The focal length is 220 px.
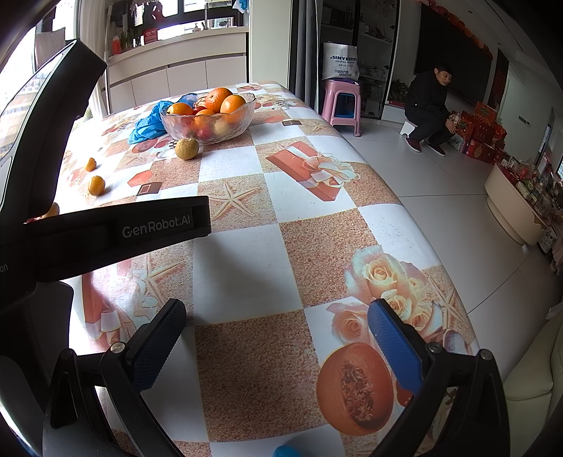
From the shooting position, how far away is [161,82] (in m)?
1.091

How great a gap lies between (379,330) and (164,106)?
40.2cm

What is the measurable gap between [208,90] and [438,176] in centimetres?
166.7

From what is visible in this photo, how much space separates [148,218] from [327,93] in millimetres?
1715

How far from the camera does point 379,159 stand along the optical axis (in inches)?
53.61

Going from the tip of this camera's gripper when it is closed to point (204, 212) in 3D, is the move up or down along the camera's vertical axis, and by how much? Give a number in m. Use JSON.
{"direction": "up", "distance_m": 0.050}

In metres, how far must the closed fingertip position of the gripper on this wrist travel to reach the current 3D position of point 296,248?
0.038

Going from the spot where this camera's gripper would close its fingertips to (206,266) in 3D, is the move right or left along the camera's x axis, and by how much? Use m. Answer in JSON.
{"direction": "left", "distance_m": 0.048}

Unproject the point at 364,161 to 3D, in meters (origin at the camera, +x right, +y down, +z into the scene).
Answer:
(0.099, -0.090, 0.224)

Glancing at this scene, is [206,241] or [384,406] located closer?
[384,406]

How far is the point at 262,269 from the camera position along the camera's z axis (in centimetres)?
13.7

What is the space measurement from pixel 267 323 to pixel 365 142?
1.784 m

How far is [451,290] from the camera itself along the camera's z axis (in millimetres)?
119

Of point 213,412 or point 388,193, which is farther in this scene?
point 388,193

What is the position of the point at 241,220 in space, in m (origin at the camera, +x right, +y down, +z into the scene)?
(-0.028, -0.015, 0.164)

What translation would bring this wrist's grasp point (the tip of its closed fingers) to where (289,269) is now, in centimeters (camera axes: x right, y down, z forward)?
(0.6, -1.8, 0.8)

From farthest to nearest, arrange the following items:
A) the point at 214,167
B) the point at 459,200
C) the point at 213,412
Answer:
the point at 459,200
the point at 214,167
the point at 213,412

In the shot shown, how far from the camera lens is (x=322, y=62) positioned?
1.157 m

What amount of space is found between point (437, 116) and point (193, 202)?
199.0 cm

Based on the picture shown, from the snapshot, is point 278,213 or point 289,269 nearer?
point 289,269

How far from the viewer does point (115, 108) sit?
3.523ft

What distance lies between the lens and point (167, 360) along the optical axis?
0.096m

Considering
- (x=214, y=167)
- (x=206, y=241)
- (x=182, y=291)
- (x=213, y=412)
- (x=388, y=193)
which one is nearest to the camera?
(x=213, y=412)

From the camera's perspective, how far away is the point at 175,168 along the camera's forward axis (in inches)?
8.44

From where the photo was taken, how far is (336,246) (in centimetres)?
14.8

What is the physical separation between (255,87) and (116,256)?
58.2 cm

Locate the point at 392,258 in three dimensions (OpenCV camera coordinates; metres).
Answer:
(0.082, 0.013, 0.139)
